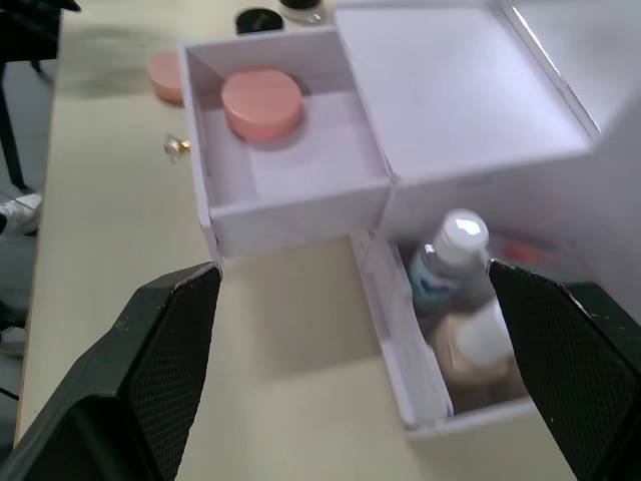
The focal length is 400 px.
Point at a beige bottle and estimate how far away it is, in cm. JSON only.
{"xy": [471, 345], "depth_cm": 20.3}
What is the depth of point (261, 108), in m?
0.260
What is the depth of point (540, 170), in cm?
22.3
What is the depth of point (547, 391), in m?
0.078
